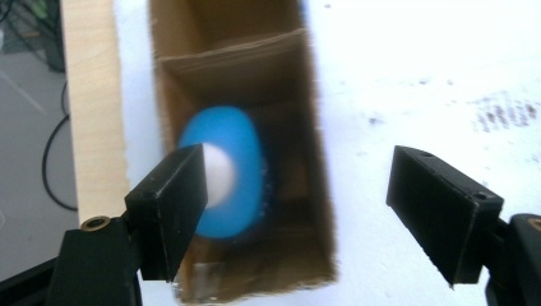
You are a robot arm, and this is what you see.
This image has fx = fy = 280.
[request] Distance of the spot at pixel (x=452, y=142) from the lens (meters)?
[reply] Somewhere near 0.318 m.
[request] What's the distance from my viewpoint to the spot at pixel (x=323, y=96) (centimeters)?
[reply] Maybe 33.3 cm.
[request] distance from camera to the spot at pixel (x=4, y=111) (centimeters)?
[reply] About 111.7 cm.
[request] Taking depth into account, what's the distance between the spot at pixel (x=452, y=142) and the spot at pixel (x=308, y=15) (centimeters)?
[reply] approx 22.9 cm
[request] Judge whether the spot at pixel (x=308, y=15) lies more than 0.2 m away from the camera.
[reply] Yep.
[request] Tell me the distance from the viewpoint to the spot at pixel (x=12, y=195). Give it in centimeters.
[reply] The spot at pixel (x=12, y=195) sits about 108.3 cm away.
